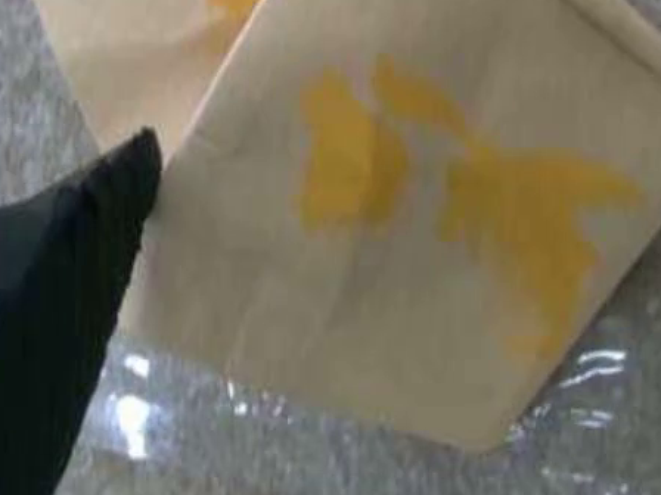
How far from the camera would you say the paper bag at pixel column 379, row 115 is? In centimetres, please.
12.1 centimetres.

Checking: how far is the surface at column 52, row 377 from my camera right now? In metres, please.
0.094 metres.

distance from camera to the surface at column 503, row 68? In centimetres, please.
11.8 centimetres.

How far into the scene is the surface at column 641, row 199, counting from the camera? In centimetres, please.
12.8 centimetres.

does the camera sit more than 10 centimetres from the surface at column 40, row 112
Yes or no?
Yes.

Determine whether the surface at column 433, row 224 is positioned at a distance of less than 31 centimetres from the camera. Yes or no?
Yes.

